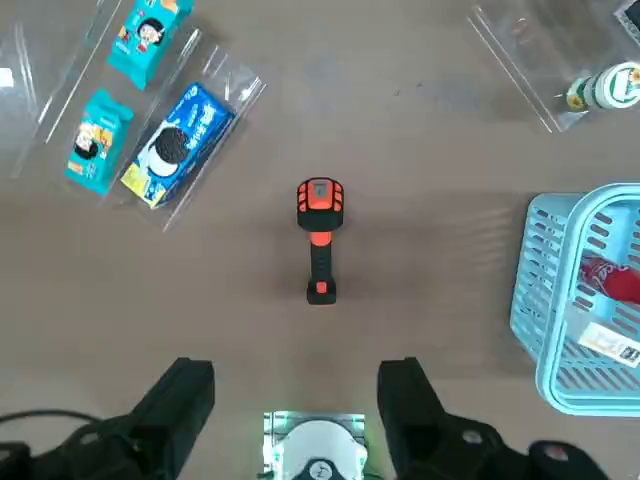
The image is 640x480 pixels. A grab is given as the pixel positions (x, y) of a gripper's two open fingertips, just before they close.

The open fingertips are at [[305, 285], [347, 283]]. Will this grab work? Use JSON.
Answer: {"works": false, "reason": "off_balance"}

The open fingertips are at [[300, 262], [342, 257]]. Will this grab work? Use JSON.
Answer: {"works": true}

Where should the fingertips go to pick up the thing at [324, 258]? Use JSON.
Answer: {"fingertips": [[304, 242], [336, 242]]}

